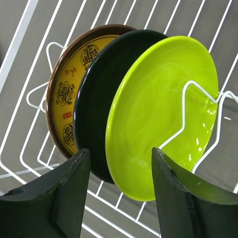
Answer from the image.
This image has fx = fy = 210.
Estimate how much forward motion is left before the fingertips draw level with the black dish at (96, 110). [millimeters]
37 mm along the approach axis.

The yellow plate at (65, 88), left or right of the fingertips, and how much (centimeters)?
Best guess: 5.0 cm to the left.

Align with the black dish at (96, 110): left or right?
The answer is left.

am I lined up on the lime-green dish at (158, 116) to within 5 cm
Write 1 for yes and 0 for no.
1

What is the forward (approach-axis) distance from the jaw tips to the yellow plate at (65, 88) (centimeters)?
Close to 6.6 cm.

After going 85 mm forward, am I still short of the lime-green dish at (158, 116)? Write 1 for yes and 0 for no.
0

